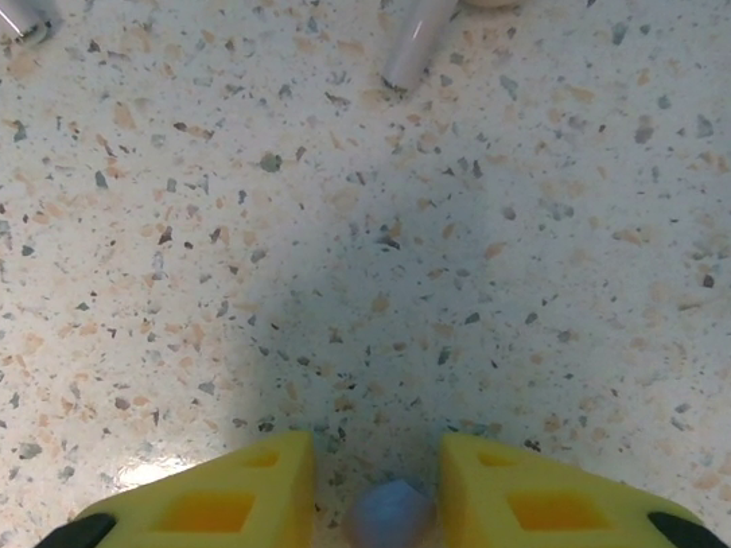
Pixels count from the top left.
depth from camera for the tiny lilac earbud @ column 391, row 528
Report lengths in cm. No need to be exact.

~9 centimetres

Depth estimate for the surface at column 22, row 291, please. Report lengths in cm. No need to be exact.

~10 centimetres

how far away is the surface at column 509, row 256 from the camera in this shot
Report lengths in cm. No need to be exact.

~9 centimetres

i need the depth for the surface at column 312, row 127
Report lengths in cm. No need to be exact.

~9 centimetres

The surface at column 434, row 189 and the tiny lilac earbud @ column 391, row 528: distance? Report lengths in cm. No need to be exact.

~6 centimetres

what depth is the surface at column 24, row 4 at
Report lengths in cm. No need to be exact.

~9 centimetres

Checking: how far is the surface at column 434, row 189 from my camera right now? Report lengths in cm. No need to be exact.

~9 centimetres

